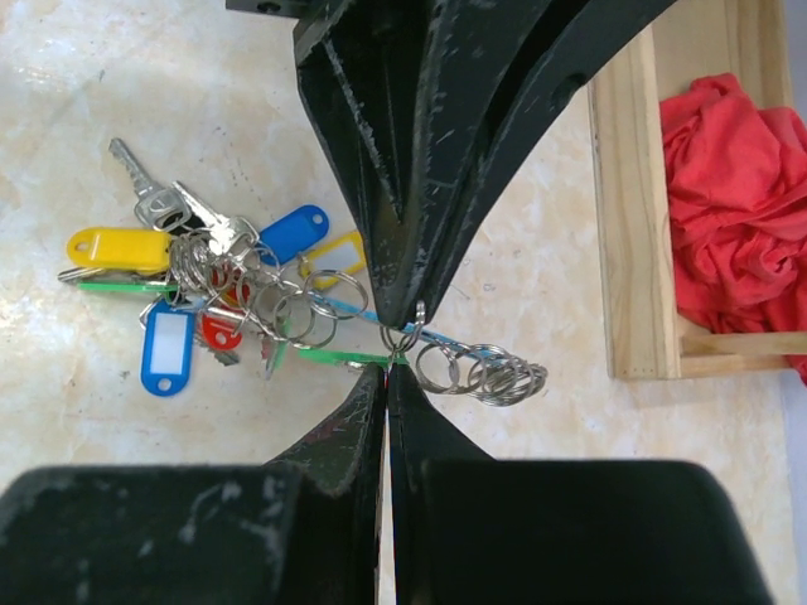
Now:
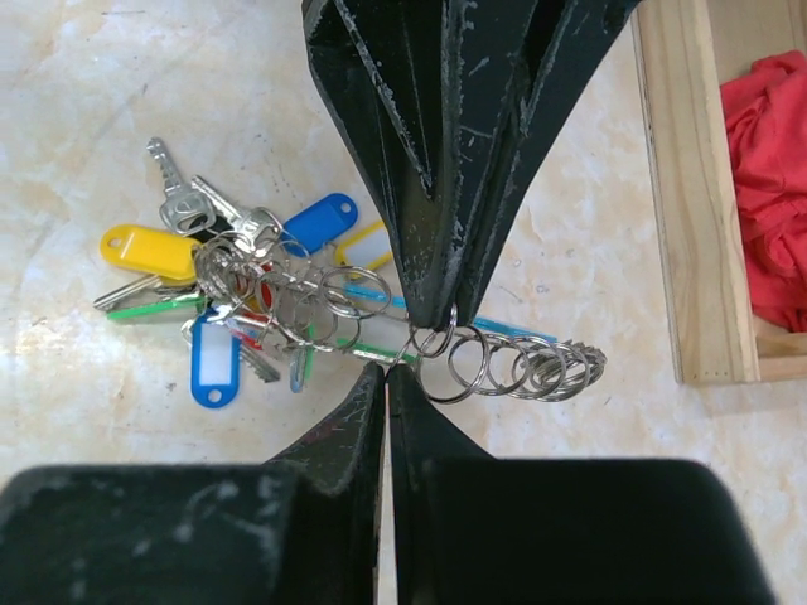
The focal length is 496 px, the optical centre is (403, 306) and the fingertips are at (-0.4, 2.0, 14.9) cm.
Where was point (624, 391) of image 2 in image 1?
[561, 384]
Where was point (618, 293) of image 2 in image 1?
[559, 292]
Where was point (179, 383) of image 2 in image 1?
[133, 372]
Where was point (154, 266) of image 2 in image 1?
[124, 262]
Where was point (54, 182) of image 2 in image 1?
[5, 166]
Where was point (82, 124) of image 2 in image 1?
[34, 108]
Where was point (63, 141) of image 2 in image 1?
[14, 125]
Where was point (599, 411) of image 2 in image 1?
[537, 403]
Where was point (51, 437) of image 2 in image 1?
[0, 424]
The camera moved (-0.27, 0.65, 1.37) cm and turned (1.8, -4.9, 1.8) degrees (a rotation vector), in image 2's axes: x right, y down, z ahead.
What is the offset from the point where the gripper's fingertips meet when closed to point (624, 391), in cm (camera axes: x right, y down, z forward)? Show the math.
Same point in image 1: (561, 384)
Lens distortion: small, but the point shifts too little to triangulate reliably
Depth by eye ≈ 34.8 cm
Right of the camera ≈ 15.7 cm
Down from the camera ≈ 6.0 cm
From the fingertips = (right, down, depth) - fingertips = (15.7, 6.0, 34.8) - (-0.4, 2.0, 14.9) = (16.1, 4.0, 19.9) cm
Between the fingers? no
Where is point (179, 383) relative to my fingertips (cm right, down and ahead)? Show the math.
Same point in image 1: (133, 372)
Lens distortion: small
Corrected for the turn = (133, 372) rotated by (-1.8, 4.9, -1.8) degrees = (187, 392)
Shift in y = 392 - 383 = 9 px, too small to triangulate
Depth by eye ≈ 23.7 cm
Right of the camera = (x - centre x) * depth / focal length = (179 - 403) * 23.7 / 496 = -10.7 cm
Down from the camera = (y - centre y) * depth / focal length = (383 - 306) * 23.7 / 496 = 3.7 cm
From the fingertips = (right, down, depth) - fingertips = (-10.7, 3.7, 23.7) - (-0.4, 2.0, 14.9) = (-10.3, 1.7, 8.8) cm
Between the fingers? no
